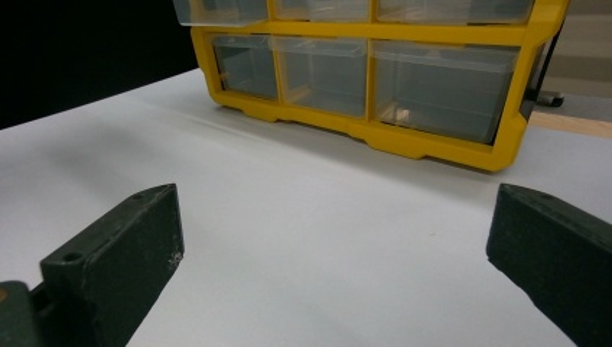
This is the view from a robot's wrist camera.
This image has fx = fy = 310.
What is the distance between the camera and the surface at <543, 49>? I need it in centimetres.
23.2 centimetres

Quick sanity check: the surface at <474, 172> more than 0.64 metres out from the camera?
nope

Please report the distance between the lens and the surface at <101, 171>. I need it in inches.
13.5 inches

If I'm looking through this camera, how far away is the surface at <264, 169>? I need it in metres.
0.315 metres

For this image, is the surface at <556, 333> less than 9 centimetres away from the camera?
nope

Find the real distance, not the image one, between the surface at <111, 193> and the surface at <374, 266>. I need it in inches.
10.2 inches

